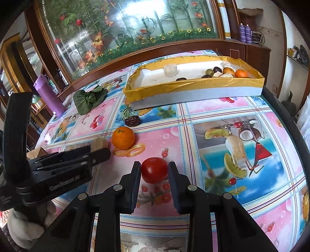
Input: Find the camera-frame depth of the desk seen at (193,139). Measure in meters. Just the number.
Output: 0.156
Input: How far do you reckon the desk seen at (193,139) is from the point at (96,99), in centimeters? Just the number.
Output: 31.0
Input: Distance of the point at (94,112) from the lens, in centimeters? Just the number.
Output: 29.8
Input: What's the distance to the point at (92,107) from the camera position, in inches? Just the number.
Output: 12.6
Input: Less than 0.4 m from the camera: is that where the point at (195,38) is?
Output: no
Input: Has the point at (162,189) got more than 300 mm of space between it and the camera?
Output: no
